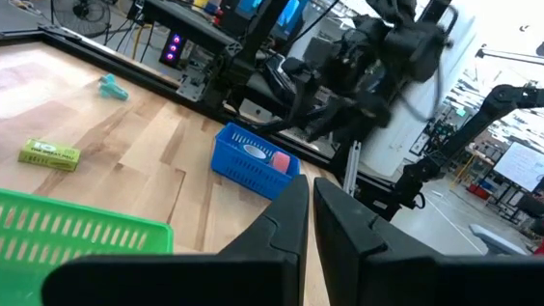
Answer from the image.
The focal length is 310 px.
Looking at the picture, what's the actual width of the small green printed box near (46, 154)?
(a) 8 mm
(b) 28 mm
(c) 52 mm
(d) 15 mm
b
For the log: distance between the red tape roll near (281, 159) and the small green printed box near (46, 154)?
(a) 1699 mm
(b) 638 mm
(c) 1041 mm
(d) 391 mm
d
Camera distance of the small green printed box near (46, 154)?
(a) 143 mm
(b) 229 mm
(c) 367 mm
c
